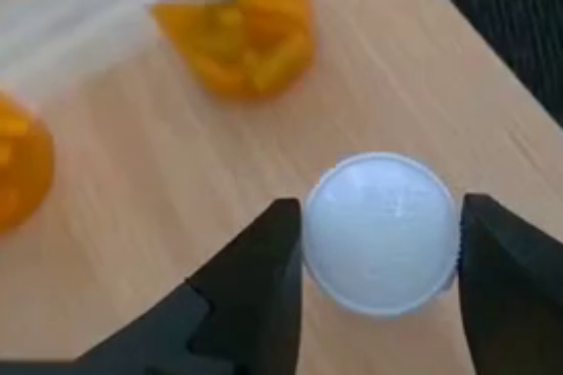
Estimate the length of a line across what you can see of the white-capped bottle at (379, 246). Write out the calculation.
True size ≈ 2.7 cm
Edge pixels: (379, 152), (379, 318)
Size in the image = 318 − 152 = 166 px
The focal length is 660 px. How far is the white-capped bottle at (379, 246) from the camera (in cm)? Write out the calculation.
Distance from the camera = focal length × true size / size in the image = 660 × 2.7 / 166 = 10.7 cm
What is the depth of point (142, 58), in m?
0.19
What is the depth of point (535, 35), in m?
0.63
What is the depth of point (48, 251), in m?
0.17
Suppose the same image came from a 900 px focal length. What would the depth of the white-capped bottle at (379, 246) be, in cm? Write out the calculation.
Distance from the camera = focal length × true size / size in the image = 900 × 2.7 / 166 = 14.6 cm
